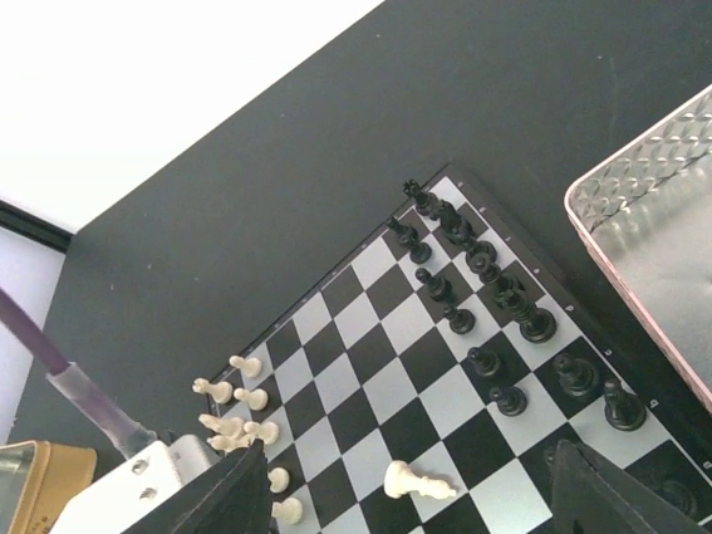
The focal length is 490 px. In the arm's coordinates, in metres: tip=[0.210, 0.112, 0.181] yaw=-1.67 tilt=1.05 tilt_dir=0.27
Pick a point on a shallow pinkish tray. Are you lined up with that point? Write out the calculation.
Shallow pinkish tray: at (703, 251)
Spot straight below the gripper: (609, 525)
Offset right in the image ≈ 0.069 m
Offset up in the image ≈ 0.122 m
Image right, in the arm's axes = (cos(yaw), sin(yaw)) = (cos(-1.67), sin(-1.67)) = (-0.099, -0.995)
Image up, in the arm's axes = (-sin(yaw), cos(yaw)) = (0.995, -0.099)
Move = offset right × image right + offset up × image up = 0.069 × (-0.099, -0.995) + 0.122 × (0.995, -0.099) = (0.115, -0.081) m
Target = tip + move = (0.210, 0.112) + (0.115, -0.081) = (0.325, 0.031) m
Distance to move = √(0.115² + (-0.081)²) = 0.141 m
Lined up (within 0.02 m)? 0.141 ≥ 0.02, so no
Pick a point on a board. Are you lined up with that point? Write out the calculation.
Board: at (377, 365)
Spot straight below the gripper: (609, 525)
Offset right in the image ≈ -0.123 m
Offset up in the image ≈ 0.099 m
Image right, in the arm's axes = (cos(yaw), sin(yaw)) = (cos(-1.67), sin(-1.67)) = (-0.099, -0.995)
Image up, in the arm's axes = (-sin(yaw), cos(yaw)) = (0.995, -0.099)
Move = offset right × image right + offset up × image up = -0.123 × (-0.099, -0.995) + 0.099 × (0.995, -0.099) = (0.111, 0.113) m
Target = tip + move = (0.210, 0.112) + (0.111, 0.113) = (0.321, 0.225) m
Distance to move = √(0.111² + 0.113²) = 0.158 m
Lined up (within 0.02 m)? 0.158 ≥ 0.02, so no
